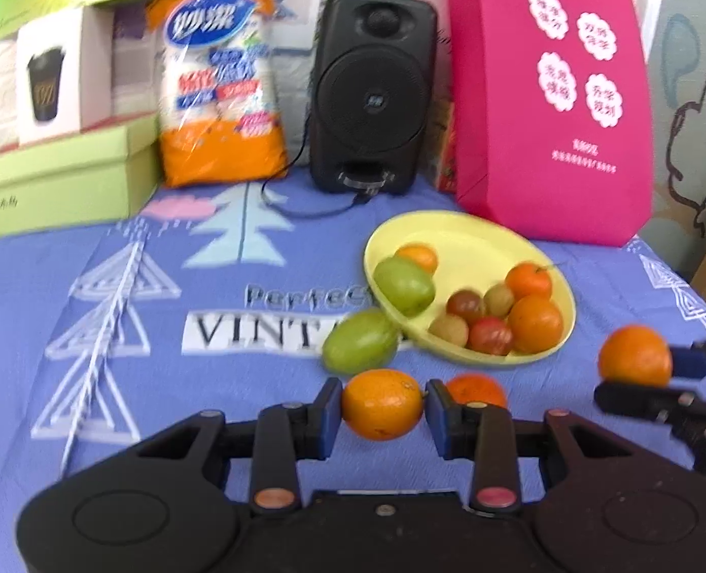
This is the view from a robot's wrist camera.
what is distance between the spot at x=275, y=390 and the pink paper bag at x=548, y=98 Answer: Approximately 39 centimetres.
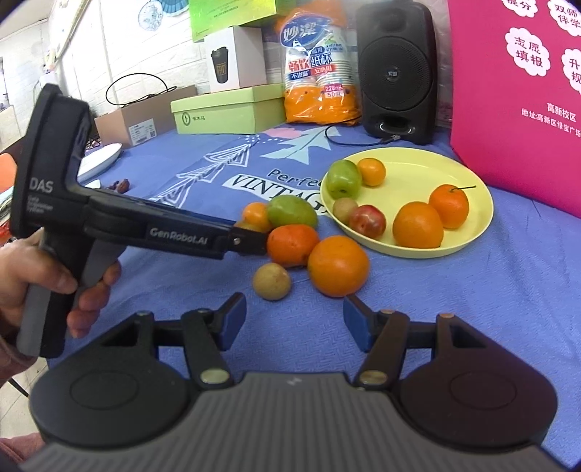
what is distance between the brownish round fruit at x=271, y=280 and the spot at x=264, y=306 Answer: Approximately 2 centimetres.
